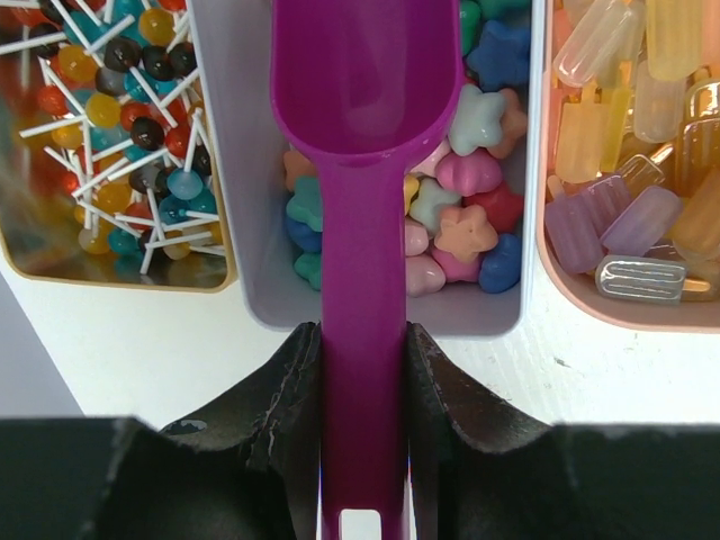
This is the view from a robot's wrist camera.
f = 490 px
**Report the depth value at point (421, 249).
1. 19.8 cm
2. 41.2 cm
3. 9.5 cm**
1.

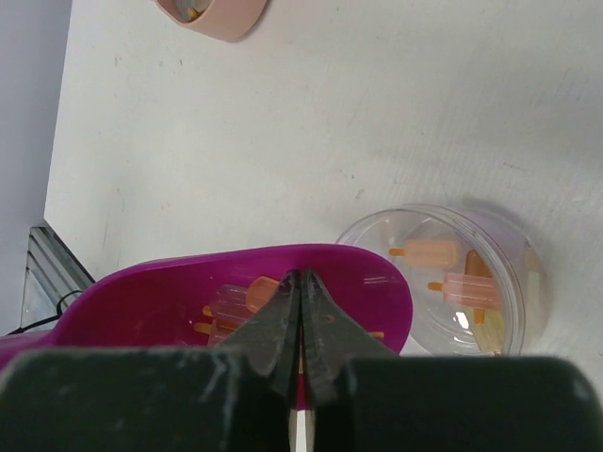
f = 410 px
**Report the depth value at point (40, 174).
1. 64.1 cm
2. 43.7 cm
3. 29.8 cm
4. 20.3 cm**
1.

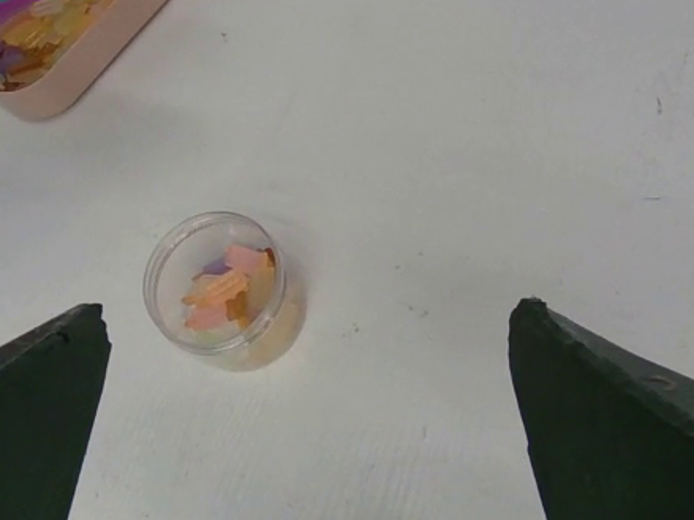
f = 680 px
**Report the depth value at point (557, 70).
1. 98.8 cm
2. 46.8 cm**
2.

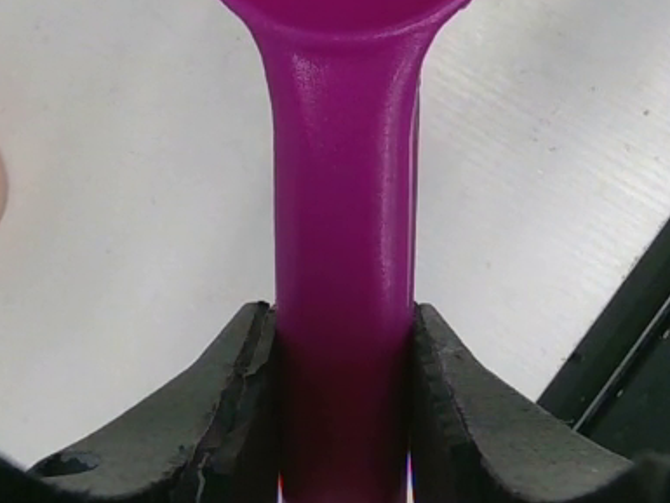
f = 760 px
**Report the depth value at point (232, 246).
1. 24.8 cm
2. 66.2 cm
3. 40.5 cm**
3.

